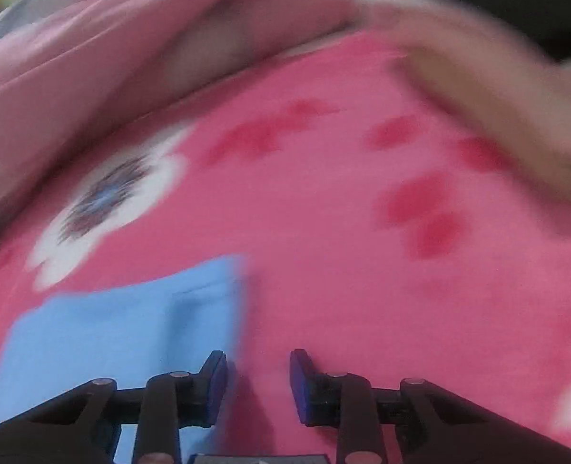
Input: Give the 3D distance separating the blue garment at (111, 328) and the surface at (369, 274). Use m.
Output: It's about 0.171 m.
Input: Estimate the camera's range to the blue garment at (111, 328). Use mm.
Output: 216 mm, roughly.
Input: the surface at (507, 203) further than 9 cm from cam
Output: yes
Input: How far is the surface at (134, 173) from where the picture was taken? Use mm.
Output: I'd say 429 mm.
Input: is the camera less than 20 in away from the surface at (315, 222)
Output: yes
